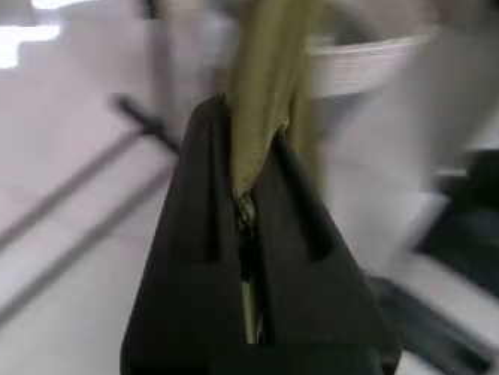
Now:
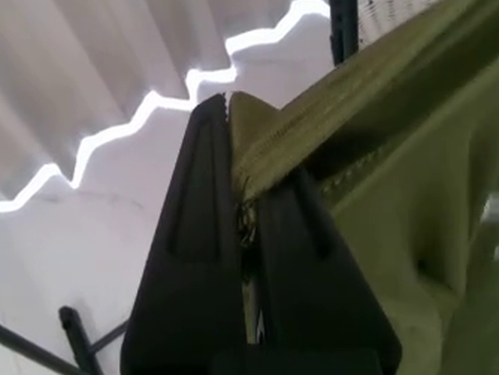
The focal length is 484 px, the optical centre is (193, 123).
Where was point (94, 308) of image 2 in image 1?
out of view
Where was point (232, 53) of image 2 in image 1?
[49, 9]
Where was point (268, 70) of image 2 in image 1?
[88, 26]
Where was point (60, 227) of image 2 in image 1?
out of view
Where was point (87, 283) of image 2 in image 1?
out of view
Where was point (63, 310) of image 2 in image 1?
out of view
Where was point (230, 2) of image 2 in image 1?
out of view
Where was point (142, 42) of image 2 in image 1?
out of view
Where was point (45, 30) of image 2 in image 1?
out of view
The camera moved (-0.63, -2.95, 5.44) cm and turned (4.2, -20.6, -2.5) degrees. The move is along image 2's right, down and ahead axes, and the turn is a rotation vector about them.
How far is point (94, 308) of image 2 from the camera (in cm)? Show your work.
Same point in image 1: out of view, so can't triangulate
Depth ≈ 116.0 cm
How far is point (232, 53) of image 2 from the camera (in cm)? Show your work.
Same point in image 1: (49, 9)
Lens distortion: small
Corrected for the turn = (49, 9) rotated by (-4.2, 20.6, 2.5) degrees = (232, 48)
Parallax in y = 48 − 53 = -5 px, too small to triangulate
Depth ≈ 156.7 cm
